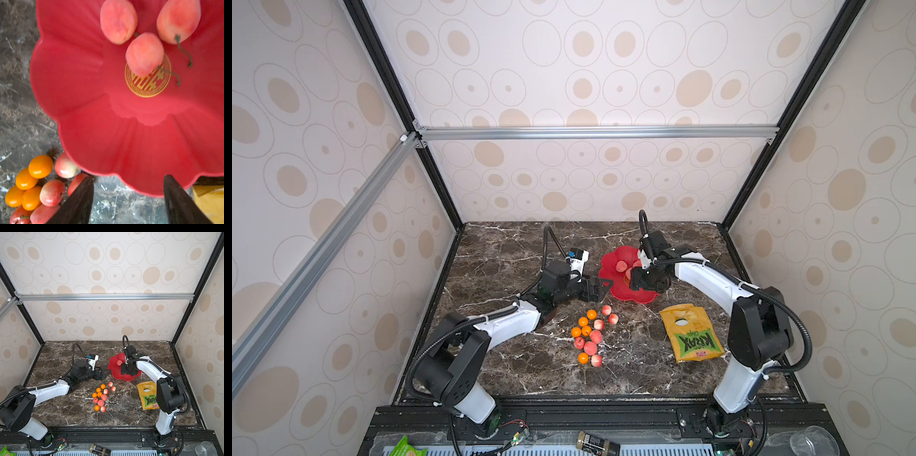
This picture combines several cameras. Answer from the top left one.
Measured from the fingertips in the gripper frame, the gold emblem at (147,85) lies 0.02 m right, 0.04 m up and 0.10 m forward.
